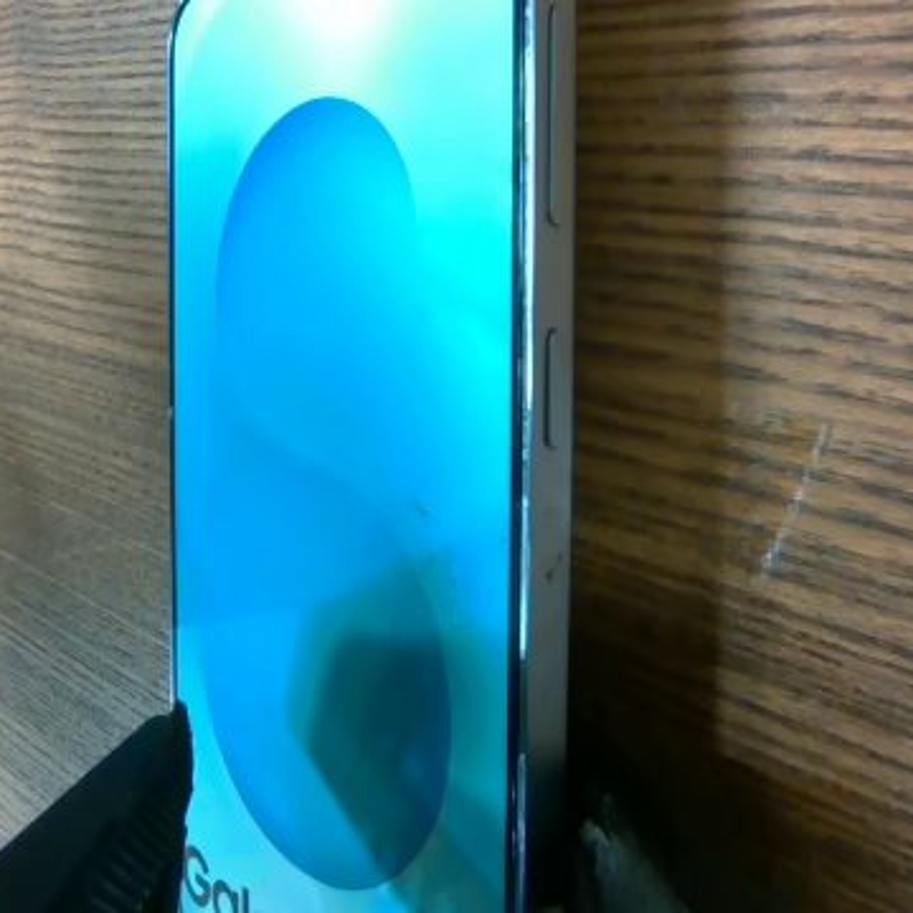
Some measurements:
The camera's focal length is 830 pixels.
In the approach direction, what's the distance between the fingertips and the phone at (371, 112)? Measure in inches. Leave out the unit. 1.0
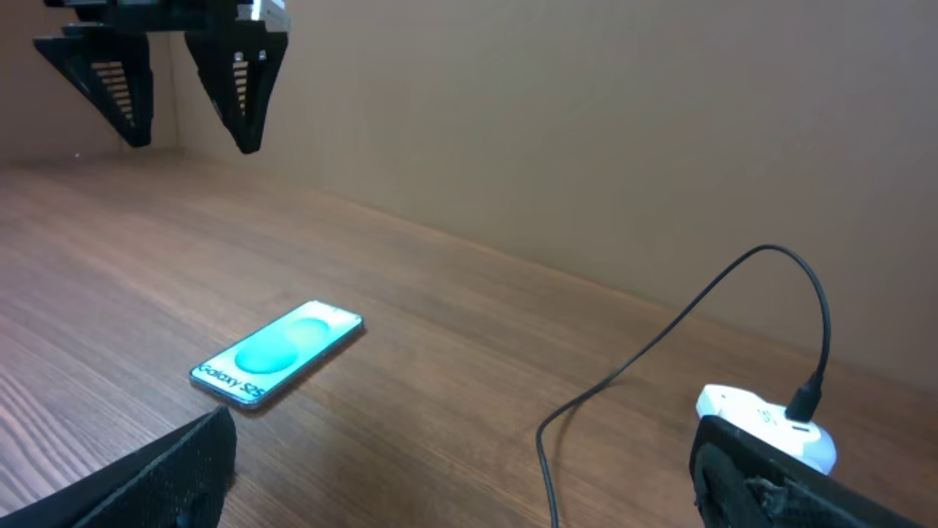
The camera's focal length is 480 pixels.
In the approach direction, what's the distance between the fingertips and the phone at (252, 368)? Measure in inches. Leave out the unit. 9.1
